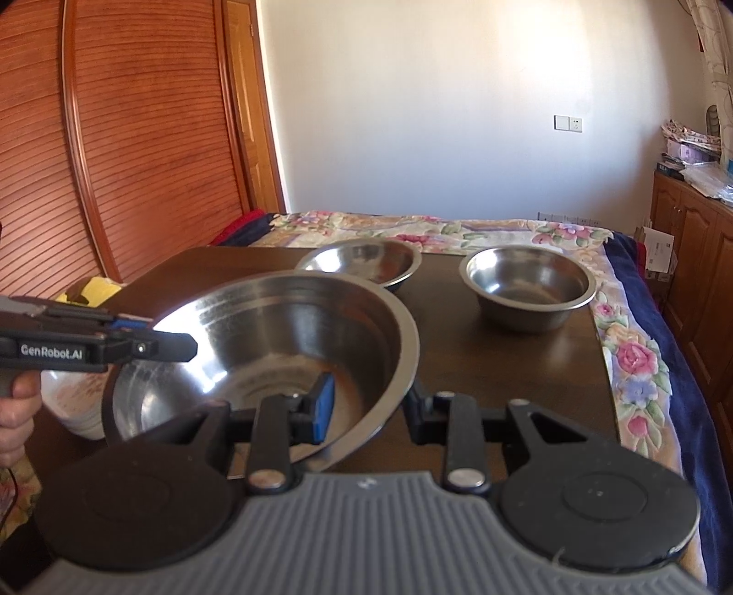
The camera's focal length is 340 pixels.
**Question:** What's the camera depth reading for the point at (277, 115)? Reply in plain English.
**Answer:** 2.16 metres from the camera.

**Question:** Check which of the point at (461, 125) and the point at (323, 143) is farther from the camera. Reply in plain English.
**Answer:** The point at (323, 143) is further away.

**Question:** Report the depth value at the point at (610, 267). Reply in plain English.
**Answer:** The camera is 0.89 metres from the point at (610, 267).

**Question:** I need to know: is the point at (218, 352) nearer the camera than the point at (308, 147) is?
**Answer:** yes

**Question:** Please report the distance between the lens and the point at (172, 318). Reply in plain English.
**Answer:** The depth is 0.18 metres.

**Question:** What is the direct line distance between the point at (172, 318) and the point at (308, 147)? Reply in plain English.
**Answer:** Close to 2.33 metres.

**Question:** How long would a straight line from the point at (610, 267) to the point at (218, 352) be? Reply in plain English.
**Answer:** approx 1.13 metres

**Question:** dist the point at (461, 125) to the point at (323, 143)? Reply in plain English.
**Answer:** ~0.95 metres

